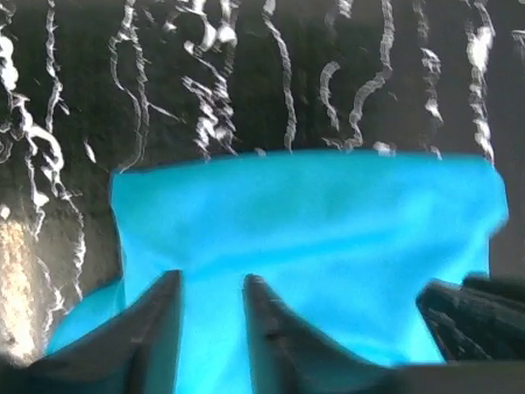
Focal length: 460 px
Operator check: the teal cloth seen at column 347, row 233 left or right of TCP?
Right
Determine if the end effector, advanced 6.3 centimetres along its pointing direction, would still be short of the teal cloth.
Yes
